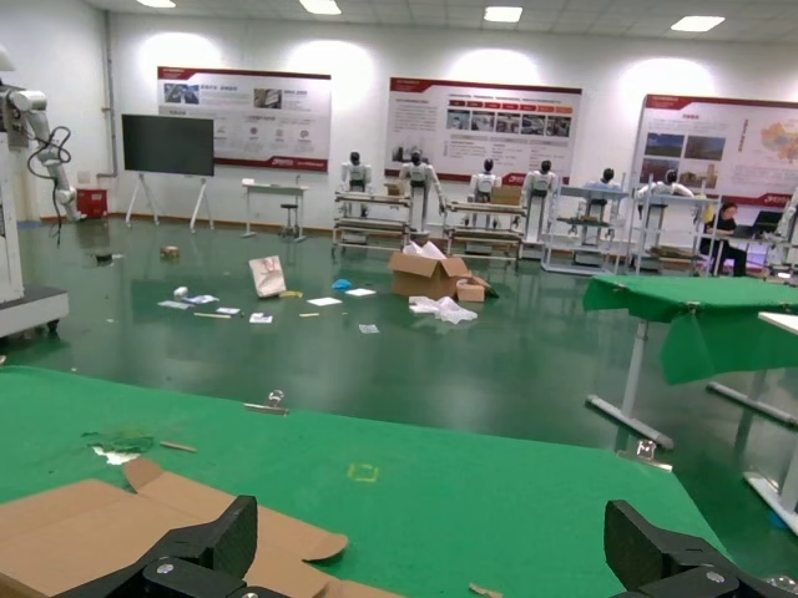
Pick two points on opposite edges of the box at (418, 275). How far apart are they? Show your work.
Actual size ≈ 60.8 cm
Edges: (393, 273), (457, 280)
Size in the image = √((457 - 393)² + (280 - 273)²) = 64 px
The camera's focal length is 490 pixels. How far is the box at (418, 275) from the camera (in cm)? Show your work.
Distance from the camera = focal length × actual size / size in the image = 490 × 60.8 / 64 = 465.5 cm
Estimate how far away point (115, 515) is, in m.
0.500
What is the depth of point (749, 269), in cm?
607.5
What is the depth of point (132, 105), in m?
7.404
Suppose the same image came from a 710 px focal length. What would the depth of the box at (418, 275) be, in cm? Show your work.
Distance from the camera = focal length × actual size / size in the image = 710 × 60.8 / 64 = 674.5 cm
